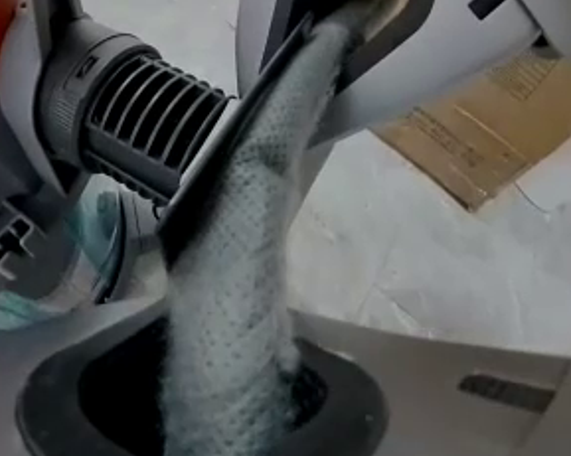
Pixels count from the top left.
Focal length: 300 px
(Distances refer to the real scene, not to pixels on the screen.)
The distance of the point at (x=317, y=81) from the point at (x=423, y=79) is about 31 millimeters.
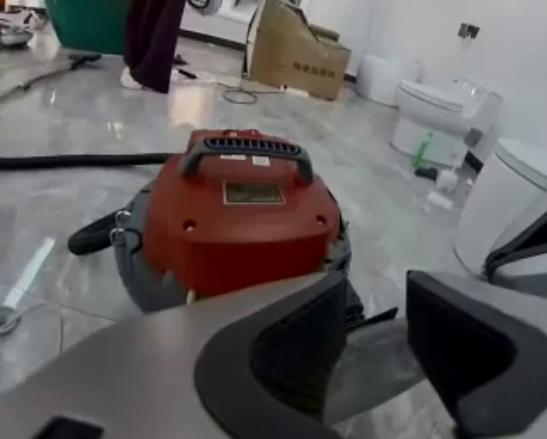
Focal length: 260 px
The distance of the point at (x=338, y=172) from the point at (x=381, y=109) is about 1503 millimeters.
